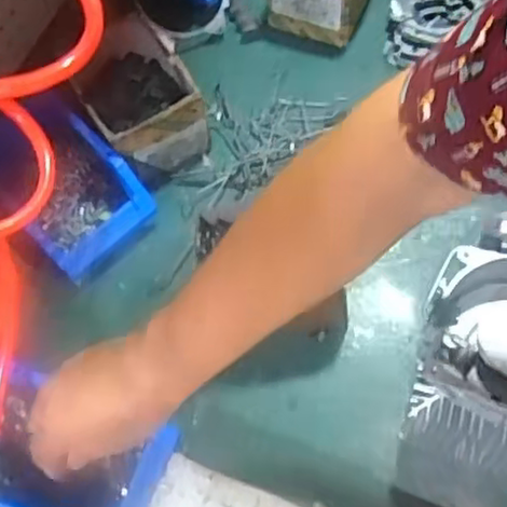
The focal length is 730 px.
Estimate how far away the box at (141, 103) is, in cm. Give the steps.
Opposite edges: (105, 31), (205, 154)
Real span ≈ 17.3 cm
Span in pixels = √((205 − 105)² + (154 − 31)²) = 159 px
Distance = focal length × real span ÷ span in pixels = 730 × 17.3 ÷ 159 = 79.4 cm
